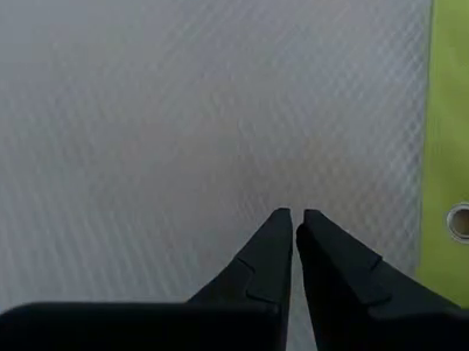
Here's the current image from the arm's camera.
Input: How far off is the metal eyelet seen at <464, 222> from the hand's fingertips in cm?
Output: 6.5 centimeters.
